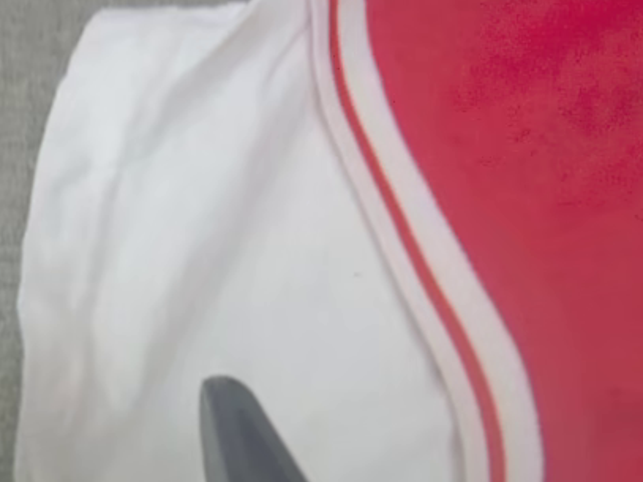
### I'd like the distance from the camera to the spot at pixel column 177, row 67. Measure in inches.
About 7.0 in.

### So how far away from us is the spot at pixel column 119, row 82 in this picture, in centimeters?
Close to 17.3 cm.

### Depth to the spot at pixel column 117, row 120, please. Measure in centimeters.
16.9 cm.

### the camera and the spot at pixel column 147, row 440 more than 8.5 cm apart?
yes

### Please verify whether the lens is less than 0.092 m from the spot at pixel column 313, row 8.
no

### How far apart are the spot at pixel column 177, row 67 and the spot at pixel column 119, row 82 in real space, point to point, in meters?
It comes to 0.014 m.

